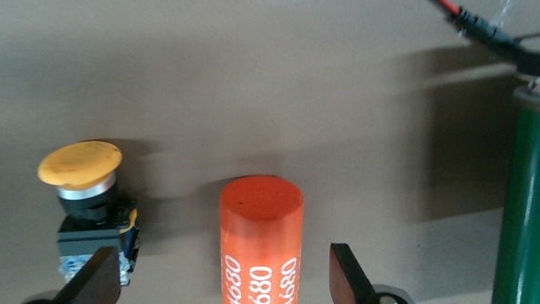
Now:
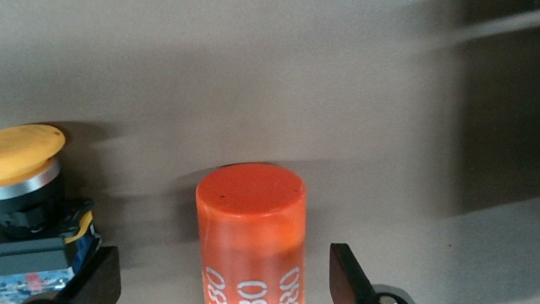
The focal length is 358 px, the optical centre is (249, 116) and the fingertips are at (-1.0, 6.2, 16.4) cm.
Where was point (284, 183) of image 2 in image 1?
[288, 194]
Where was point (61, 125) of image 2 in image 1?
[116, 142]
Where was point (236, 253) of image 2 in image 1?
[250, 245]
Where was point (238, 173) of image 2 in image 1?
[252, 184]
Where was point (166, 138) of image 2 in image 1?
[195, 154]
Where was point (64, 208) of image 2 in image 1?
[116, 206]
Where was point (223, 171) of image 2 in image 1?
[240, 182]
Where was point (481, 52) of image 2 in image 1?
[447, 95]
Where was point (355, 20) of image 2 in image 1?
[348, 69]
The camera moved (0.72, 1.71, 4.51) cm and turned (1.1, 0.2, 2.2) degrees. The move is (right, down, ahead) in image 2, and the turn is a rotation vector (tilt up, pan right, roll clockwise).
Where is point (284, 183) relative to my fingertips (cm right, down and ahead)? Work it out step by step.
In image 1: (288, 194)
Lens distortion: small, but the point shifts too little to triangulate reliably
Estimated depth ≈ 15.0 cm
Right of the camera = (x − centre x) × depth / focal length = (284 − 249) × 15.0 / 358 = 1.5 cm
Down from the camera = (y − centre y) × depth / focal length = (183 − 116) × 15.0 / 358 = 2.8 cm
From the fingertips = (right, down, depth) − fingertips = (1.5, 2.8, 15.0) − (-1.0, 6.2, 16.4) = (2.5, -3.4, -1.4) cm
Is that point where the fingertips would close? no
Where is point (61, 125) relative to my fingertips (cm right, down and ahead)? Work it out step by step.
In image 1: (116, 142)
Lens distortion: small
With the camera's turn undone = (116, 142) rotated by (-1.1, -0.2, -2.2) degrees = (116, 154)
Disparity in x = 116 − 61 = 55 px
Pixels from centre = 116 − 249 = -133 px
Depth = (focal length × move right − pixels from centre × move ahead) / disparity = (358 × 0.72 − (-133) × 4.51) / 55 = (257.76 − (-599.83)) / 55 = 857.59 / 55 = 15.6 cm
Right of the camera = (x − centre x) × depth / focal length = (61 − 249) × 15.6 / 358 = -8.2 cm
Down from the camera = (y − centre y) × depth / focal length = (125 − 116) × 15.6 / 358 = 0.4 cm
From the fingertips = (right, down, depth) − fingertips = (-8.2, 0.4, 15.6) − (-1.0, 6.2, 16.4) = (-7.2, -5.8, -0.8) cm
Is that point where the fingertips would close? no
